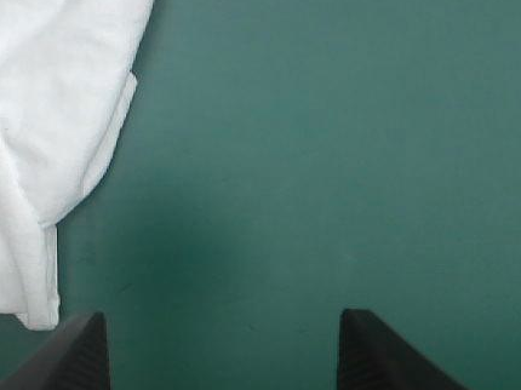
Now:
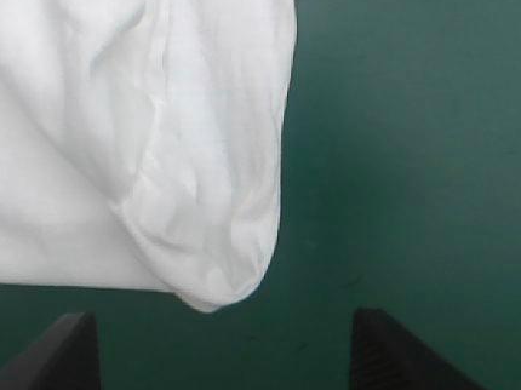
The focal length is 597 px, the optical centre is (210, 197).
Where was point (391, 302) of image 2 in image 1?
[155, 297]
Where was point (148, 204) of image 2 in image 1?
out of view
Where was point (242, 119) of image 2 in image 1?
[25, 161]
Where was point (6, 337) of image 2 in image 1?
out of view
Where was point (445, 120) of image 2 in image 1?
[177, 156]
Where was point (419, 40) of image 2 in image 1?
[153, 101]
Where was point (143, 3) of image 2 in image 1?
out of view
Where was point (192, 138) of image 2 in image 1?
out of view
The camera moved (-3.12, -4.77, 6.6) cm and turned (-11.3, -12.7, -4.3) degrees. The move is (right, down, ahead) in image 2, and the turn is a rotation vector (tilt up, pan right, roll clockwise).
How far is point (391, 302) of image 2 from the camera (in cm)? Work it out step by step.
Match in image 1: (155, 297)
Lens distortion: small
With the camera's turn undone = (155, 297) rotated by (11.3, 12.7, 4.3) degrees = (285, 179)
Disparity in y = 179 − 302 = -123 px
Pixels from centre = 179 − 197 = -18 px
Depth = (focal length × move down − pixels from centre × move ahead) / disparity = (597 × (-4.77) − (-18) × 6.6) / (-123) = (-2847.69 − (-118.8)) / (-123) = -2728.89 / (-123) = 22.2 cm
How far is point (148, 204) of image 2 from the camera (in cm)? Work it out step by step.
Match in image 1: out of view, so can't triangulate
Depth by eye ≈ 22.2 cm
